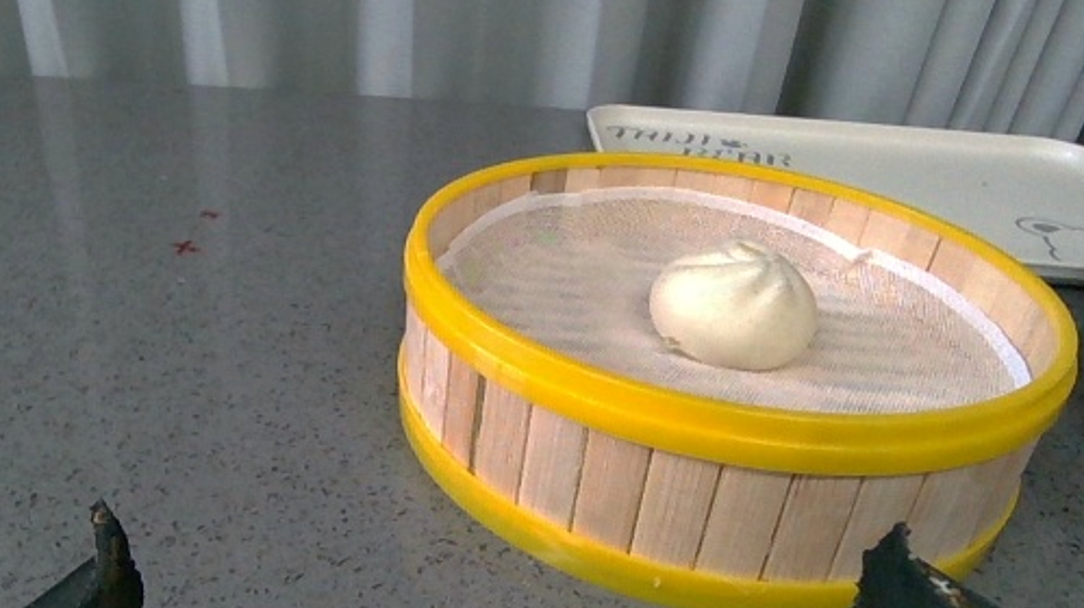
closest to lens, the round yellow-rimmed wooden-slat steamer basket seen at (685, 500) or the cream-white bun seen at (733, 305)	The round yellow-rimmed wooden-slat steamer basket
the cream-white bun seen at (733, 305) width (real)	2.2 in
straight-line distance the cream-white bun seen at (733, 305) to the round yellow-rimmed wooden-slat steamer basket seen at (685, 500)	3.8 in
